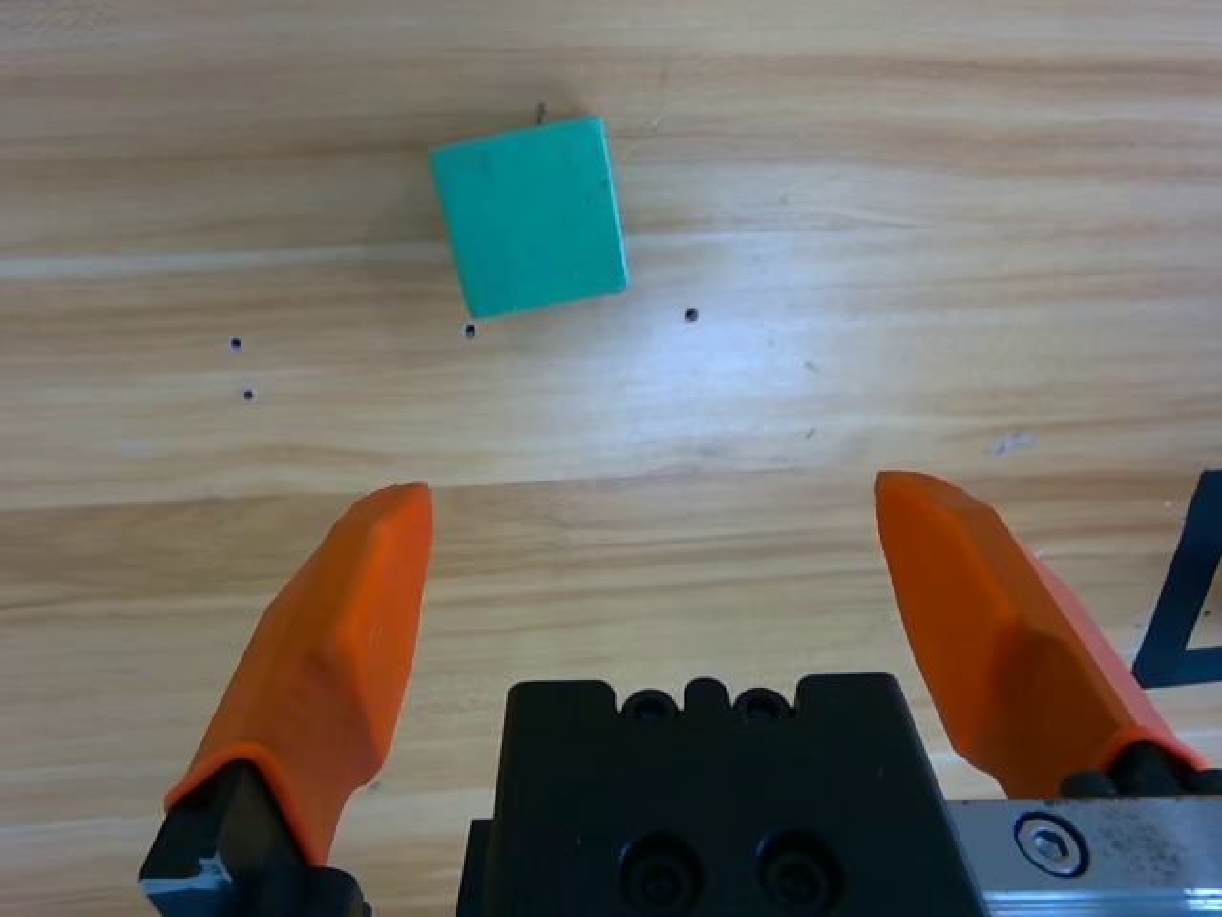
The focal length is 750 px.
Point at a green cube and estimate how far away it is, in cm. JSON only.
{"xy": [529, 214], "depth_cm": 17.5}
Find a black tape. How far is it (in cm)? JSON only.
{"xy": [1184, 595], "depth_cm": 29.3}
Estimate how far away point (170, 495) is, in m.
0.24
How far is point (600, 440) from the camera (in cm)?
24.6
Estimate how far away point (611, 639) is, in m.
0.28
